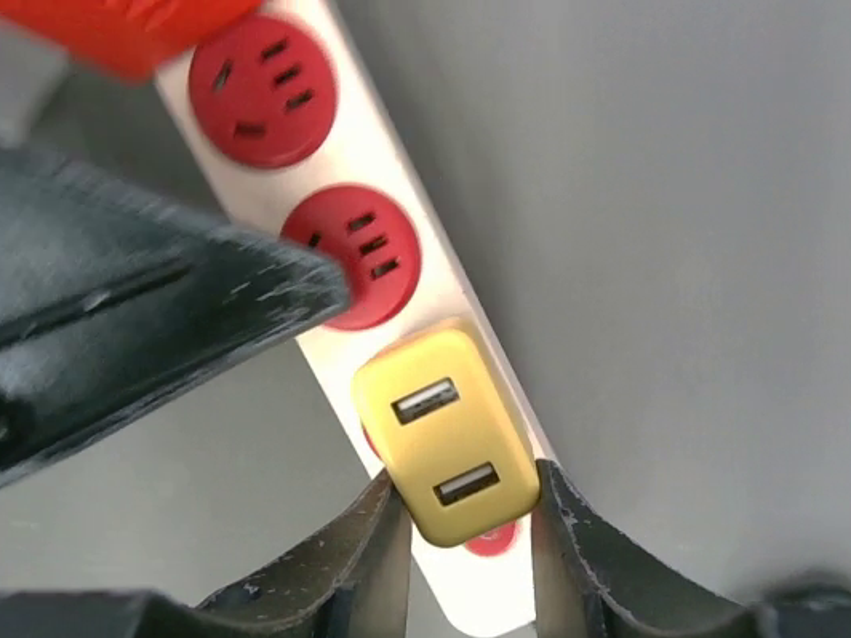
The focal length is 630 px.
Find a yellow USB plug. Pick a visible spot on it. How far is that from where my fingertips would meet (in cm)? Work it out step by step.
Where the fingertips would meet: at (475, 474), depth ≈ 14.9 cm
Yellow USB plug: at (435, 408), depth ≈ 12.7 cm
Forward = object depth - fingertip depth = 12.7 - 14.9 = -2.2 cm
Right of the fingertips ≈ -0.7 cm
Down from the fingertips ≈ -1.6 cm
Total distance = √(forward² + right² + down²) = √((-2.2)² + (-0.7)² + (-1.6)²) = 2.8 cm
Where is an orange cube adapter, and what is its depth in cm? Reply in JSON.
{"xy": [127, 39], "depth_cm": 14.0}
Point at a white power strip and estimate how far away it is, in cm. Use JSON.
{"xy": [485, 592], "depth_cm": 18.4}
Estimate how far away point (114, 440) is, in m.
0.21
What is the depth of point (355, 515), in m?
0.11
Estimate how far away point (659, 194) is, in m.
0.19
